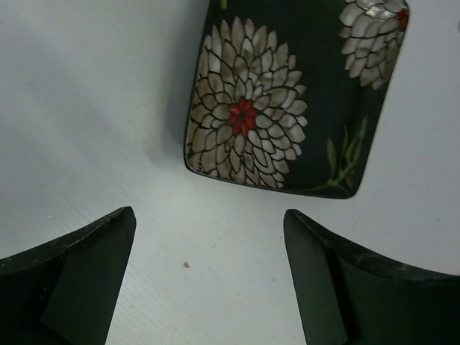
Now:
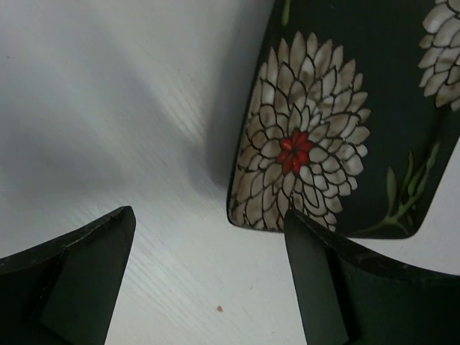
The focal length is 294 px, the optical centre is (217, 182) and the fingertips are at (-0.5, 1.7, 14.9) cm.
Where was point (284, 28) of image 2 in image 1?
[224, 11]
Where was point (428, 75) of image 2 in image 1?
[351, 60]
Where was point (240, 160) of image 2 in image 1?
[192, 113]
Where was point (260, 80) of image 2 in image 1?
[206, 49]
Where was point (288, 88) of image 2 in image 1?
[232, 62]
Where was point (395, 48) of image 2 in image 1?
[320, 36]
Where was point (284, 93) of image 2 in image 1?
[229, 66]
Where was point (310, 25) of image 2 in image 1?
[246, 12]
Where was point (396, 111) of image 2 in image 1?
[328, 89]
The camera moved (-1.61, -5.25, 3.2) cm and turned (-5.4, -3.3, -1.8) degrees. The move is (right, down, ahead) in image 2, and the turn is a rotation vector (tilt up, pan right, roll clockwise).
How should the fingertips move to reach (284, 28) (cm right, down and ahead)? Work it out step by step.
In image 1: (224, 11)
Lens distortion: small
Corrected for the turn = (224, 11) rotated by (5.4, 3.3, 1.8) degrees = (248, -28)
Disparity in y = -28 - 28 = -56 px
Pixels from centre = -28 - 182 = -210 px
Depth = (focal length * move down - pixels from centre * move ahead) / disparity = (294 * (-5.25) - (-210) * 3.2) / (-56) = (-1543.5 - (-672)) / (-56) = -871.5 / (-56) = 15.6 cm
Right of the camera = (x - centre x) * depth / focal length = (284 - 217) * 15.6 / 294 = 3.6 cm
Down from the camera = (y - centre y) * depth / focal length = (28 - 182) * 15.6 / 294 = -8.2 cm
From the fingertips = (right, down, depth) - fingertips = (3.6, -8.2, 15.6) - (-0.5, 1.7, 14.9) = (4.1, -9.9, 0.7) cm
Between the fingers? no
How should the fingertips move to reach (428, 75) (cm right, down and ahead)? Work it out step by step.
In image 1: (351, 60)
Lens distortion: small
Corrected for the turn = (351, 60) rotated by (5.4, 3.3, 1.8) degrees = (383, 27)
Disparity in y = 27 - 75 = -48 px
Pixels from centre = 27 - 182 = -155 px
Depth = (focal length * move down - pixels from centre * move ahead) / disparity = (294 * (-5.25) - (-155) * 3.2) / (-48) = (-1543.5 - (-496)) / (-48) = -1047.5 / (-48) = 21.8 cm
Right of the camera ~ 15.9 cm
Down from the camera ~ -8.0 cm
From the fingertips = (right, down, depth) - fingertips = (15.9, -8.0, 21.8) - (-0.5, 1.7, 14.9) = (16.4, -9.7, 6.9) cm
Between the fingers? no
